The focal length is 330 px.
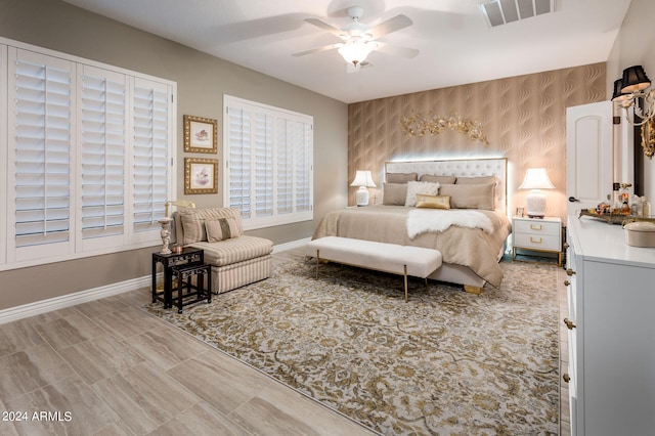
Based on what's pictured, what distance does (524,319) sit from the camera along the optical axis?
8.70ft

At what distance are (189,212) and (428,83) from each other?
4.09 metres

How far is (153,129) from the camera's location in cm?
352

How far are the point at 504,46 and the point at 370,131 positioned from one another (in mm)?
2912

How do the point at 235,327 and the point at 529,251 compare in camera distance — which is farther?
the point at 529,251

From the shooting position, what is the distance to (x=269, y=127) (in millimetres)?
4914

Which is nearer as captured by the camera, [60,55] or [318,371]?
[318,371]

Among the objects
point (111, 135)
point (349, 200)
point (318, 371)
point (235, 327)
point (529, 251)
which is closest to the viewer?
point (318, 371)

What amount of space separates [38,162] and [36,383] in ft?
6.03

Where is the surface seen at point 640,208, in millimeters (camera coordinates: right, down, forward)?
(1982, -62, 2076)

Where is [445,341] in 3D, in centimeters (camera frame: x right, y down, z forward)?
(83, 87, 231)

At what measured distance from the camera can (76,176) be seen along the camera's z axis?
9.72ft

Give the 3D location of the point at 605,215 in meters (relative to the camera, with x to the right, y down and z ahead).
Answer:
(1.79, -0.02, 2.11)

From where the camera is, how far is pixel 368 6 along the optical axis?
9.68 feet

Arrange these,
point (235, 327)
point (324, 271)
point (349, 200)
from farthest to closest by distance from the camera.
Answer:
point (349, 200)
point (324, 271)
point (235, 327)

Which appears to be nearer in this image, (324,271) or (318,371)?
(318,371)

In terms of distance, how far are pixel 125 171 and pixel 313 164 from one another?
124 inches

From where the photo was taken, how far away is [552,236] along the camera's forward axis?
169 inches

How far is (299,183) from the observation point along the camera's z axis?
5.56m

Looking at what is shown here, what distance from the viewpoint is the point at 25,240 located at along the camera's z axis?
8.90 ft

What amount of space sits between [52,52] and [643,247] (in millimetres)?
4211

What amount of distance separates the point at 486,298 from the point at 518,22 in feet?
8.91

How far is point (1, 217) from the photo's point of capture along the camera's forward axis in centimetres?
258
